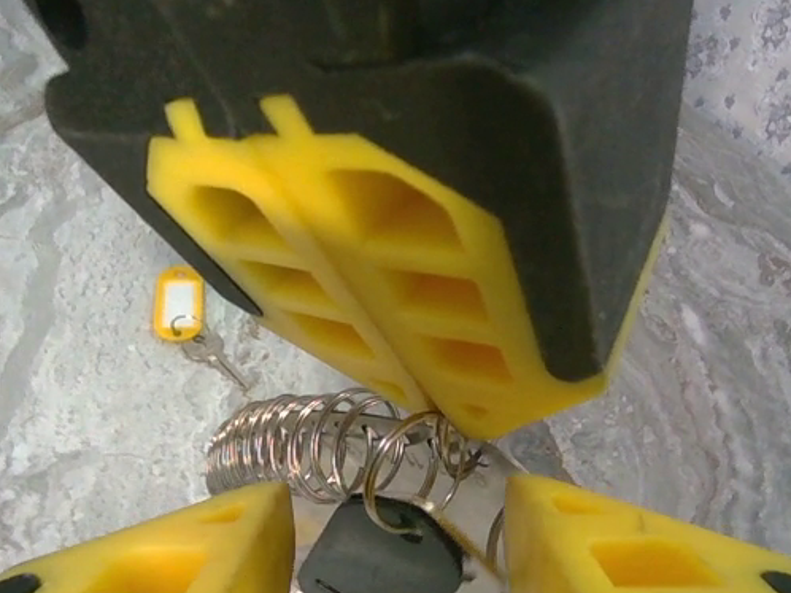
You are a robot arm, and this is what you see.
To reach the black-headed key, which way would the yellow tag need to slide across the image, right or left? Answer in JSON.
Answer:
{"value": "right"}
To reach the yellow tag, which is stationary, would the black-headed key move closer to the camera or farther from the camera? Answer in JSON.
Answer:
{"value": "farther"}
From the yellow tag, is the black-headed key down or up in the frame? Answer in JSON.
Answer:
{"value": "down"}
